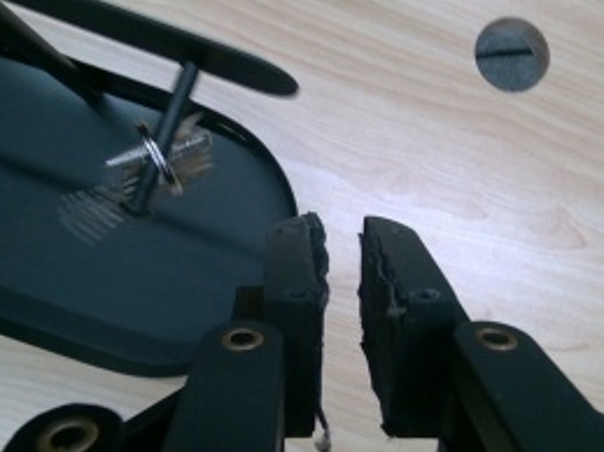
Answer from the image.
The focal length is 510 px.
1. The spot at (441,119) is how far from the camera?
Approx. 31.9 cm.
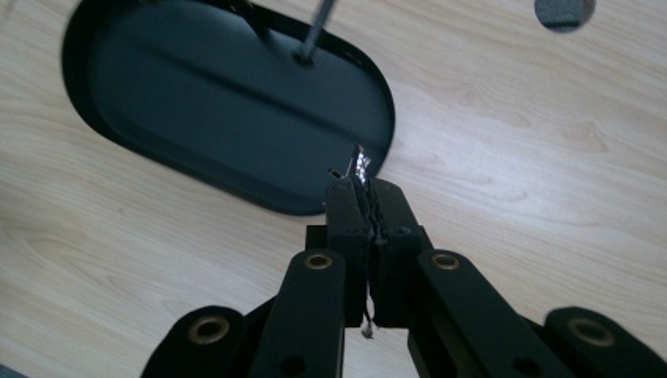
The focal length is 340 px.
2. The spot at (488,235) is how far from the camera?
Approx. 29.9 cm.
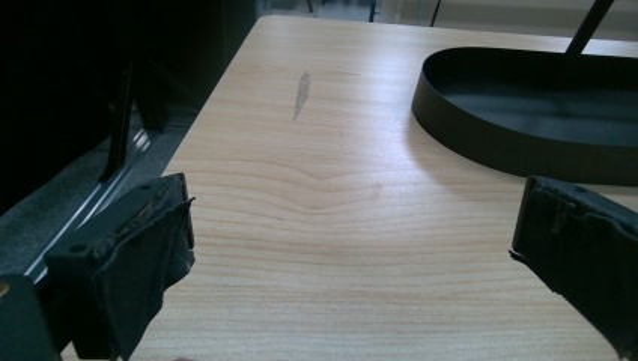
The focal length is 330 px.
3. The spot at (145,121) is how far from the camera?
Approx. 116.1 cm.
